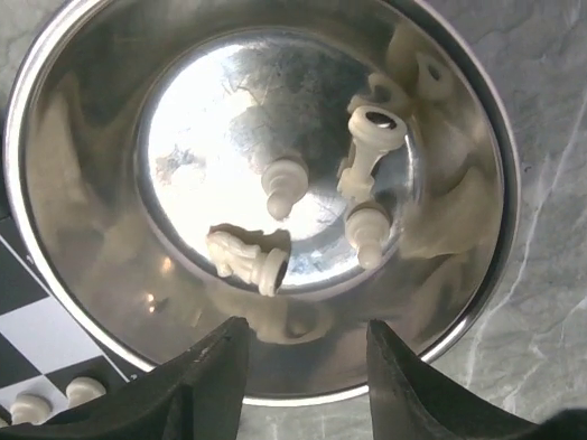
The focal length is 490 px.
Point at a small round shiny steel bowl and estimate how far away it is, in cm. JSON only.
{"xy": [177, 92], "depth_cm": 15.1}
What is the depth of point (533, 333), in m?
0.202
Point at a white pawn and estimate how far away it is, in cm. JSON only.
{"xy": [286, 176], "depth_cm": 16.5}
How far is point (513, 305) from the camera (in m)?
0.195
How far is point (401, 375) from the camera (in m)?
0.095
